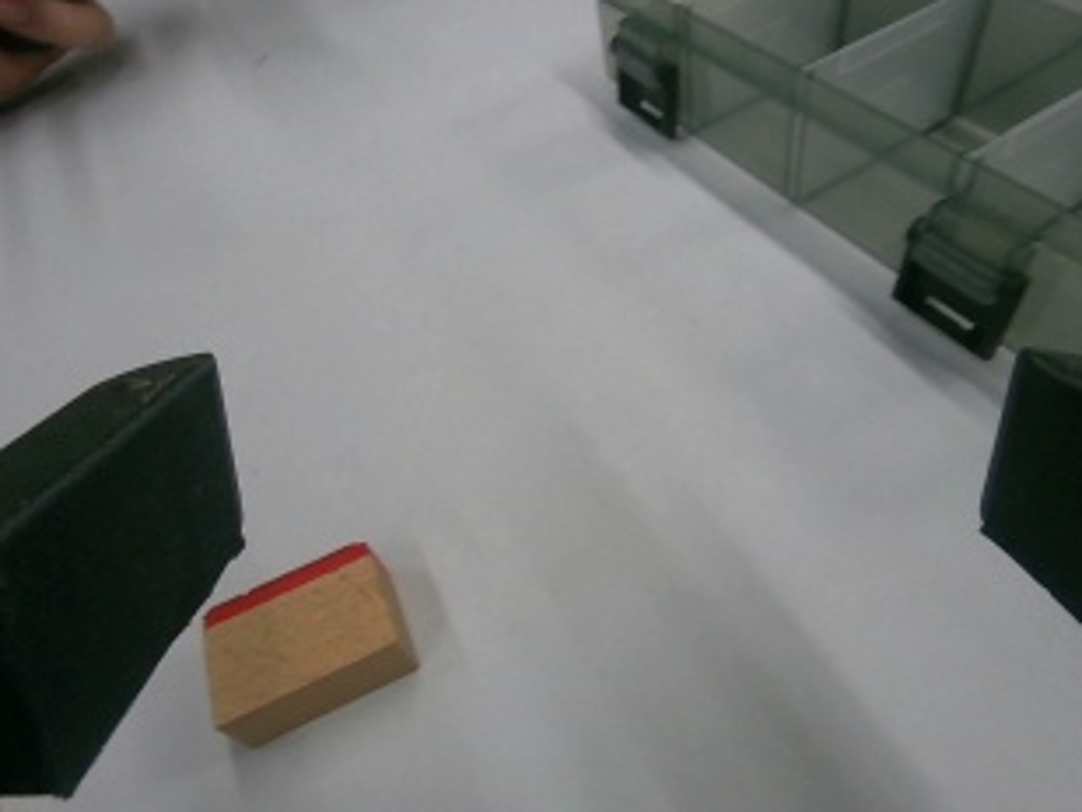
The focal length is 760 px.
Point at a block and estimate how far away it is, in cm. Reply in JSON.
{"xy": [309, 645], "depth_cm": 14.0}
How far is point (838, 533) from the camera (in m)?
0.153
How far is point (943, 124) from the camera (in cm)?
22.4
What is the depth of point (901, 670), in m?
0.135
